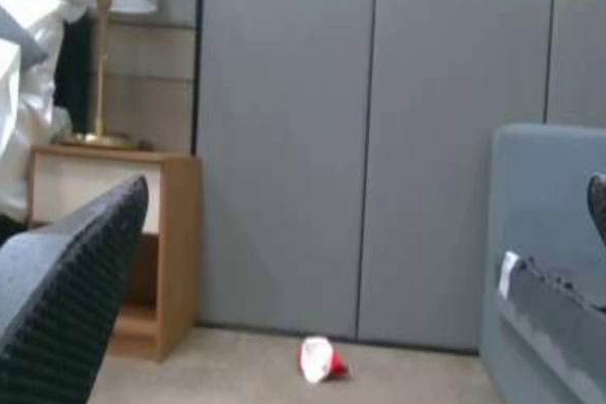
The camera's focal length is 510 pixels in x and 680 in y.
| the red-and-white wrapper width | 0.4 ft. |
